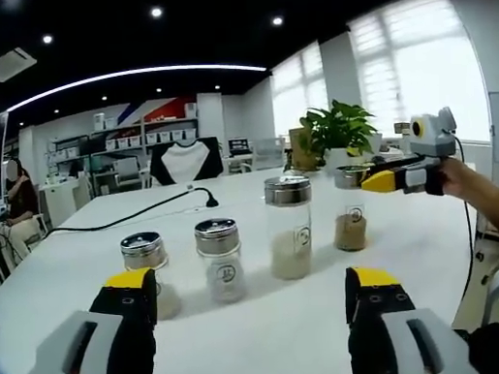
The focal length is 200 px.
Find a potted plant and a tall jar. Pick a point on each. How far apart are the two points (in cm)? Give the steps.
Potted plant: pixel (341, 130), depth ≈ 85.6 cm
Tall jar: pixel (288, 192), depth ≈ 21.6 cm
Gap in the image plane ≈ 44.8 cm
Depth gap = 85.6 - 21.6 = 64.0 cm
Distance = sqrt(gap in the image plane^2 + depth gap^2) = sqrt(44.8^2 + 64.0^2) = 78.1 cm
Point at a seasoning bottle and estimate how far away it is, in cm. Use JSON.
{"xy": [350, 222], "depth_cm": 26.8}
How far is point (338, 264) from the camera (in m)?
0.248
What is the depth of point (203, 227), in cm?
19.8
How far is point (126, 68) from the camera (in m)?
3.165
